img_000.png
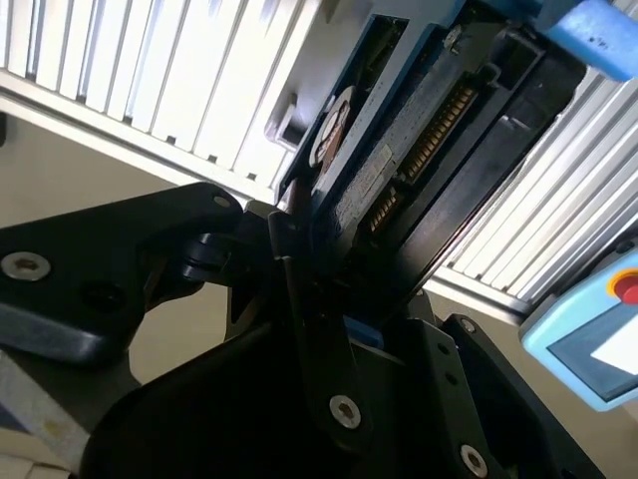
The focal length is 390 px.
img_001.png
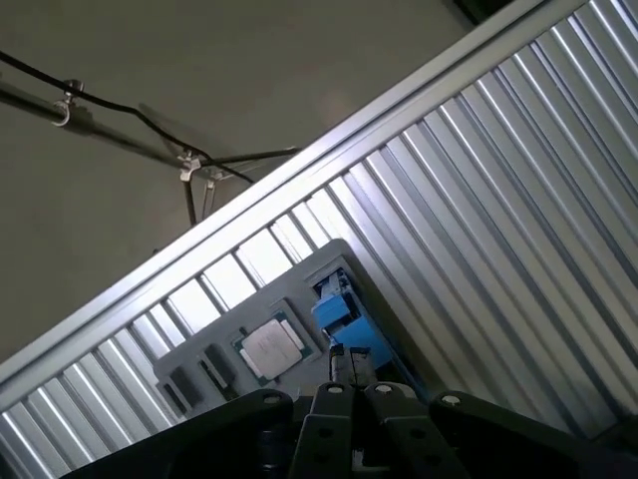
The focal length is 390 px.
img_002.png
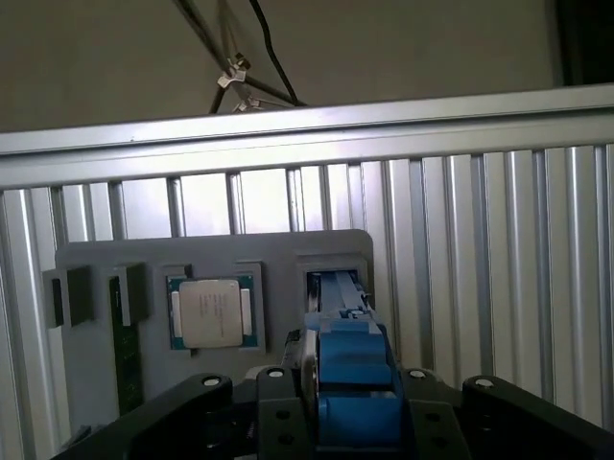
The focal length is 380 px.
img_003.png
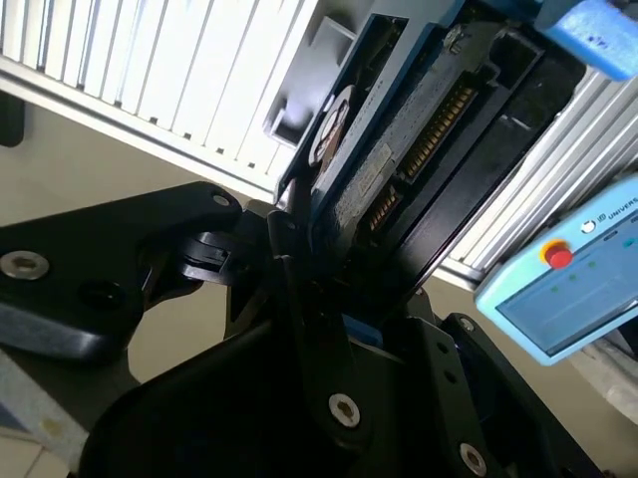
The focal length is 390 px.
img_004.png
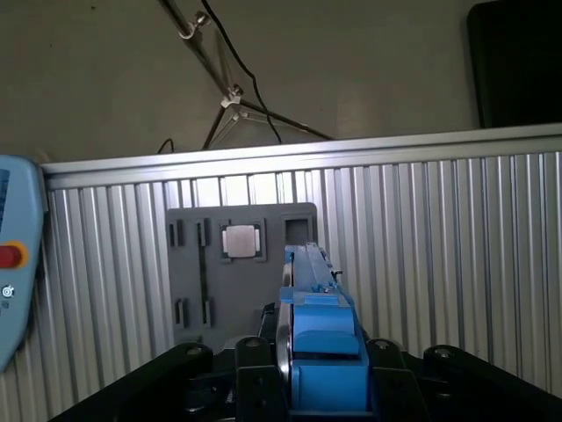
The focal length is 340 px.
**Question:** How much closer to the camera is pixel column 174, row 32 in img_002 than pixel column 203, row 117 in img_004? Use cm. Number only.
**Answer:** 23.5

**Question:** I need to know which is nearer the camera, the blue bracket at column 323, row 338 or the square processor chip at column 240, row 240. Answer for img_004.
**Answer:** blue bracket

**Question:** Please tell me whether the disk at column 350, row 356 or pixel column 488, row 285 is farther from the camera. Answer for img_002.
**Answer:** pixel column 488, row 285

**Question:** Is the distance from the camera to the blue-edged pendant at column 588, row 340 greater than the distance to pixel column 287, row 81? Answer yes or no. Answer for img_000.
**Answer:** Yes.

